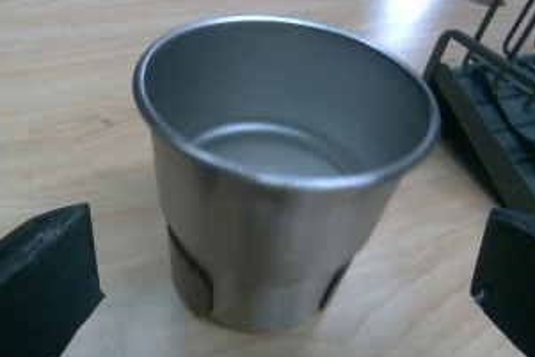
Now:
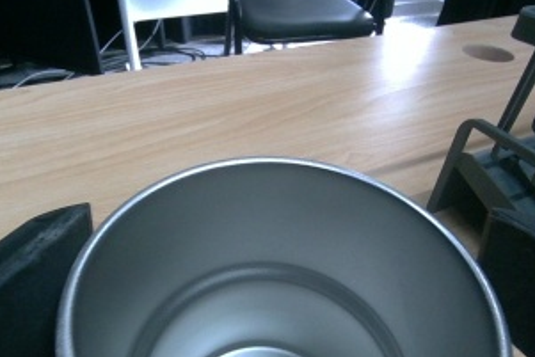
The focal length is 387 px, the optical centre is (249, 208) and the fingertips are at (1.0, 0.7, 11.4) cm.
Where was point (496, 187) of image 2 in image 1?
[465, 94]
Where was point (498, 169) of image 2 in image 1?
[468, 80]
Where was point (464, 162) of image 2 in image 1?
[441, 72]
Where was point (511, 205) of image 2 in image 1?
[475, 109]
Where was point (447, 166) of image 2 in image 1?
[426, 75]
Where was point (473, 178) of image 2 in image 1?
[446, 86]
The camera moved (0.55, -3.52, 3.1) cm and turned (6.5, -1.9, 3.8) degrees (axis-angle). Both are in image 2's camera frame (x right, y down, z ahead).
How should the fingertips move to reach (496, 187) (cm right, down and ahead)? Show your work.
In image 1: (465, 94)
Lens distortion: small
With the camera's turn undone = (465, 94) rotated by (-6.5, 1.9, -3.8) degrees = (469, 125)
Parallax in y = 125 - 187 = -62 px
Pixels from centre = 125 - 208 = -83 px
Depth = (focal length * move down - pixels from centre * move ahead) / parallax = (387 * (-3.52) - (-83) * 3.1) / (-62) = (-1362.24 - (-257.3)) / (-62) = -1104.94 / (-62) = 17.8 cm
Right of the camera = (x - centre x) * depth / focal length = (496 - 249) * 17.8 / 387 = 11.4 cm
Down from the camera = (y - centre y) * depth / focal length = (187 - 208) * 17.8 / 387 = -1.0 cm
Offset = (right, down, depth) - fingertips = (11.4, -1.0, 17.8) - (1.0, 0.7, 11.4) = (10.4, -1.7, 6.4) cm
Is that point where the fingertips would close? no
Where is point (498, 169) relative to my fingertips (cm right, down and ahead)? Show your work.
In image 1: (468, 80)
Lens distortion: small
With the camera's turn undone = (468, 80) rotated by (-6.5, 1.9, -3.8) degrees = (470, 111)
Parallax in y = 111 - 169 = -58 px
Pixels from centre = 111 - 208 = -97 px
Depth = (focal length * move down - pixels from centre * move ahead) / parallax = (387 * (-3.52) - (-97) * 3.1) / (-58) = (-1362.24 - (-300.7)) / (-58) = -1061.54 / (-58) = 18.3 cm
Right of the camera = (x - centre x) * depth / focal length = (498 - 249) * 18.3 / 387 = 11.8 cm
Down from the camera = (y - centre y) * depth / focal length = (169 - 208) * 18.3 / 387 = -1.8 cm
Offset = (right, down, depth) - fingertips = (11.8, -1.8, 18.3) - (1.0, 0.7, 11.4) = (10.8, -2.5, 6.9) cm
Is that point where the fingertips would close? no
